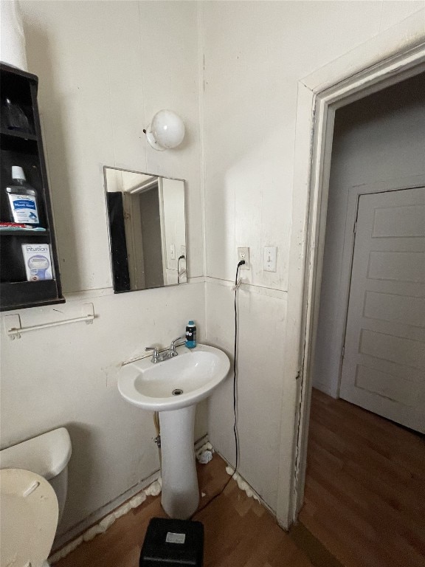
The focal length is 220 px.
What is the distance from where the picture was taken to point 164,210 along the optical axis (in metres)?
1.23

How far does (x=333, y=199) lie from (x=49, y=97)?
208 cm

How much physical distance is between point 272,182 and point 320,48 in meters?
0.44

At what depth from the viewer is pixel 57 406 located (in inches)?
39.9

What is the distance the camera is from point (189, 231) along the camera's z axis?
1347mm

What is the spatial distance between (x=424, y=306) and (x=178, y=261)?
1.77 metres

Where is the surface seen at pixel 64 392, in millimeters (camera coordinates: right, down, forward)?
(-674, 496, 1022)

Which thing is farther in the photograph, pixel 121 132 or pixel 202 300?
pixel 202 300

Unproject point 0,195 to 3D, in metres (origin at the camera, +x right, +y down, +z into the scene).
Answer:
(-0.72, -0.30, 0.77)

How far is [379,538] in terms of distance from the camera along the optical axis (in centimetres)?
113

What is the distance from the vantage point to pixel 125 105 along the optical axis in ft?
3.39

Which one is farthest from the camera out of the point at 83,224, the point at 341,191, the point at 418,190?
the point at 341,191

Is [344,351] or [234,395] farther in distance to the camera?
[344,351]

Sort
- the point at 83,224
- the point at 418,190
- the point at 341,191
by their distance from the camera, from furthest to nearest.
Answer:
the point at 341,191 > the point at 418,190 > the point at 83,224

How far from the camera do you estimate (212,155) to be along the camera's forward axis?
1.27 m

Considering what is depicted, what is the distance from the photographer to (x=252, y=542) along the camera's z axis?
1120mm

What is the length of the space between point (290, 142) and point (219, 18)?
80 centimetres

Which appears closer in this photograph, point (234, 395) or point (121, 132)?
point (121, 132)

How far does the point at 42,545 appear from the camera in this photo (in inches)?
25.6

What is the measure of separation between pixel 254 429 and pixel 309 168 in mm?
1328

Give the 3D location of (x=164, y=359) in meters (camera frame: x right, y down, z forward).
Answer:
(-0.26, 0.41, 1.23)

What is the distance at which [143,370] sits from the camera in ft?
3.74

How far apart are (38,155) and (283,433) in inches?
60.6
